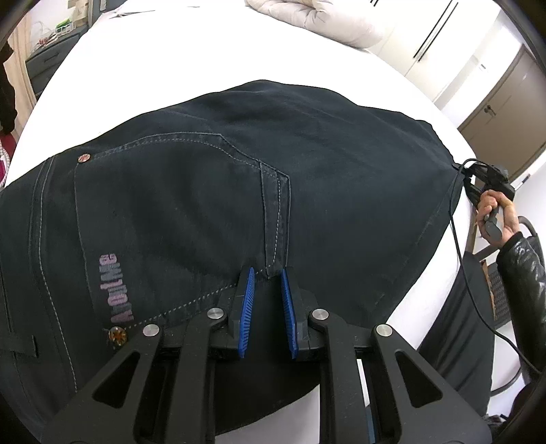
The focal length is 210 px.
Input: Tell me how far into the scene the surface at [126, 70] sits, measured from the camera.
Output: 243 mm
